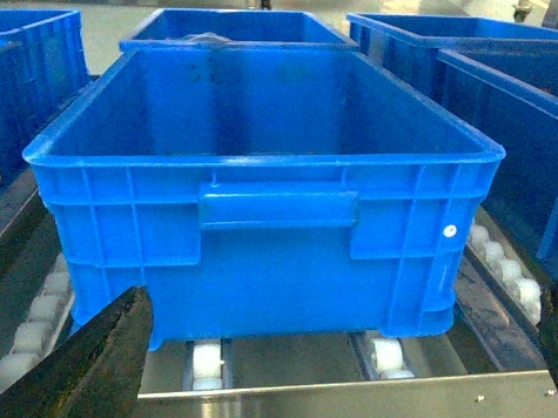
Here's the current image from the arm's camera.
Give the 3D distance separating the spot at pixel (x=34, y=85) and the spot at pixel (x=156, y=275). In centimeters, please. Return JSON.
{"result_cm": 60.0}
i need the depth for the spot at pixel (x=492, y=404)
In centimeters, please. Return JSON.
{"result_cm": 35.2}
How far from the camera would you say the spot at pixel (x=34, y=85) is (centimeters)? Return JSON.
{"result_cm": 78.0}
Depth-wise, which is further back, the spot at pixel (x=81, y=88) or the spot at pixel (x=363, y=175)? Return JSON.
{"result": "spot at pixel (x=81, y=88)"}
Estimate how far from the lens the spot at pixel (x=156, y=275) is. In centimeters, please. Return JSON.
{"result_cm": 33.7}
